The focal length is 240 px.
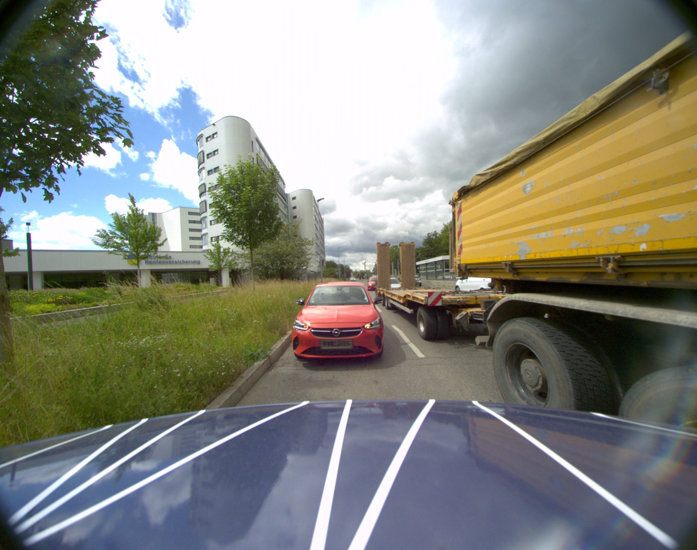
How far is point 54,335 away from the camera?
498 cm

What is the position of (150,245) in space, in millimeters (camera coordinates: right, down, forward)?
(-13496, -2158, 16594)

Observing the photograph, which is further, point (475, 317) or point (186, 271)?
point (186, 271)

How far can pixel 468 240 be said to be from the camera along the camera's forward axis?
3158mm

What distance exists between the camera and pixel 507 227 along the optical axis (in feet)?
7.72

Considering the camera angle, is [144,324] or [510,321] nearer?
[510,321]

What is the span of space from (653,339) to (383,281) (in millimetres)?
13066

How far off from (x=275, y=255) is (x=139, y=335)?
18.6 meters

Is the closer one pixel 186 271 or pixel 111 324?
pixel 111 324

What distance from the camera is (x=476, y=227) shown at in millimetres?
2924

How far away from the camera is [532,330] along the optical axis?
2844mm

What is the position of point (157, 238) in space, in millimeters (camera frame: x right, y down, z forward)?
(-12682, -2593, 16132)

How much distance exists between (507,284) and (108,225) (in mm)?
21209

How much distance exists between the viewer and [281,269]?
64.5 feet

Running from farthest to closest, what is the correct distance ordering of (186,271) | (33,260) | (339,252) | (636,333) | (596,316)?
(339,252)
(186,271)
(33,260)
(596,316)
(636,333)

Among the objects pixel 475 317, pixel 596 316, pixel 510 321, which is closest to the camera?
pixel 596 316

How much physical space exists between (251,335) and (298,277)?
16.1 meters

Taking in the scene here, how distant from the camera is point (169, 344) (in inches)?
172

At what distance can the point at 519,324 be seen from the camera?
2758mm

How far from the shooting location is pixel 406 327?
786 centimetres

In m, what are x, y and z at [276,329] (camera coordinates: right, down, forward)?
(-1.89, 1.34, 6.28)

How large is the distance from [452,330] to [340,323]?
2.96 metres

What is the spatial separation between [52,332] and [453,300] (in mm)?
8509
